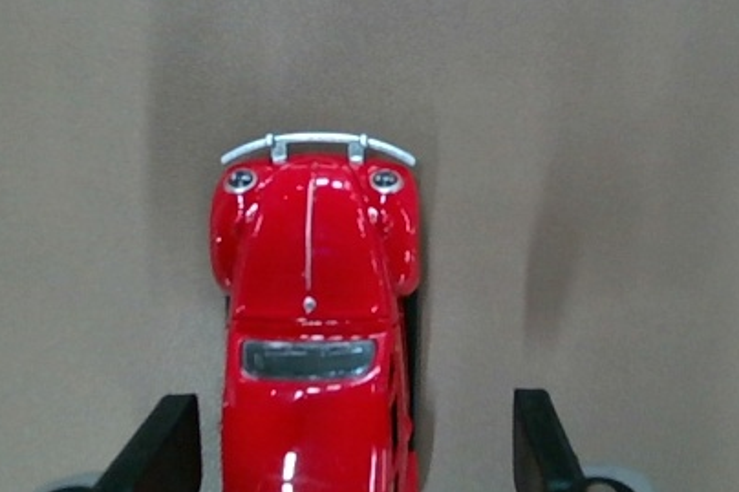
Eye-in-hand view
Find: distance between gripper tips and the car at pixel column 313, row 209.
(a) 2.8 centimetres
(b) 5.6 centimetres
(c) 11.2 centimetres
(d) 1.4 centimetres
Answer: (b) 5.6 centimetres
